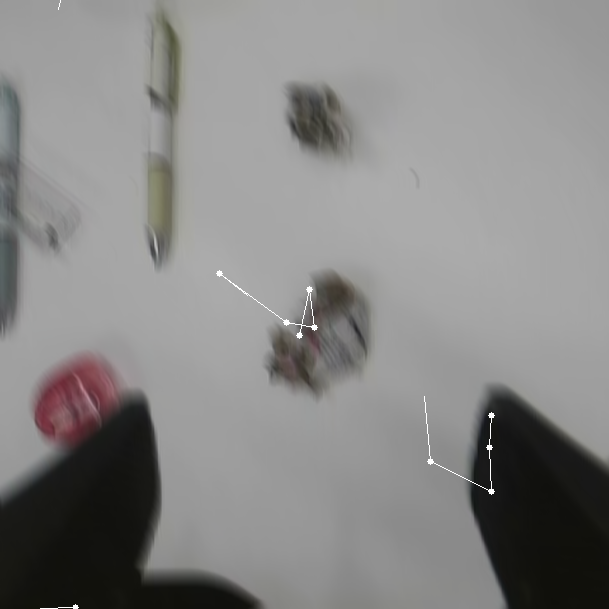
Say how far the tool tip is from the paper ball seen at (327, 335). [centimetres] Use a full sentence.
Distance from the claw tips to the paper ball seen at (327, 335) is estimated at 16.3 cm.
